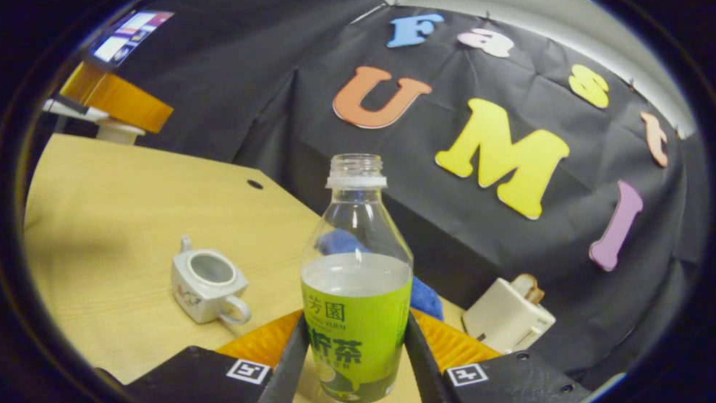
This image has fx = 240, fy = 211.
the spot at pixel (400, 183)-the spot at pixel (359, 294) closer to camera: The spot at pixel (359, 294)
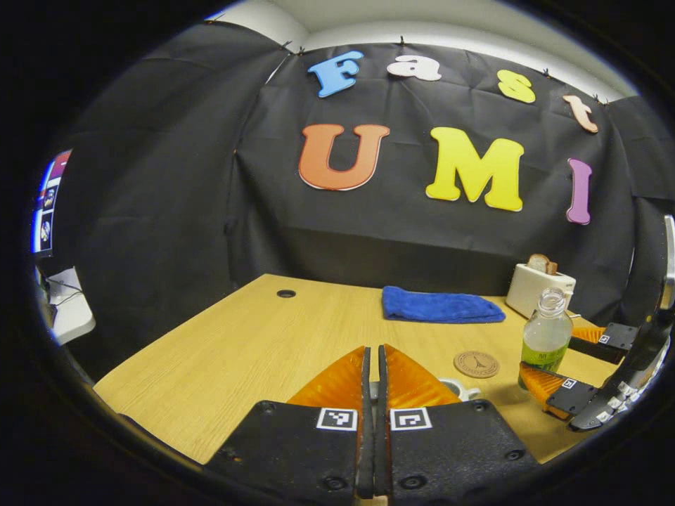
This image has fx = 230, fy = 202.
the spot at pixel (261, 247)-the folded blue towel at (441, 307) closer to camera: The folded blue towel at (441, 307)
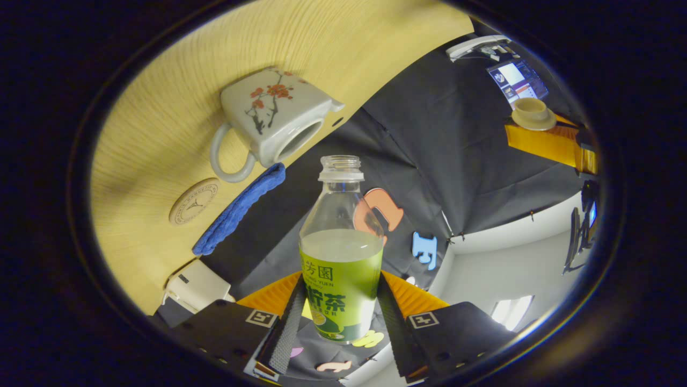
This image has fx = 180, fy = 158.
the spot at pixel (381, 178)-the open teapot at (270, 126) closer to camera: The open teapot at (270, 126)
